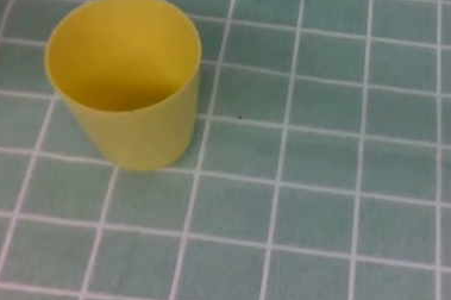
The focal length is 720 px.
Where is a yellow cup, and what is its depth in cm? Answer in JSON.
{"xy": [123, 56], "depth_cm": 42.1}
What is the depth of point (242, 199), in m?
0.427
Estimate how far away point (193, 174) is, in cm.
43.2
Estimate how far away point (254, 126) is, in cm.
45.4
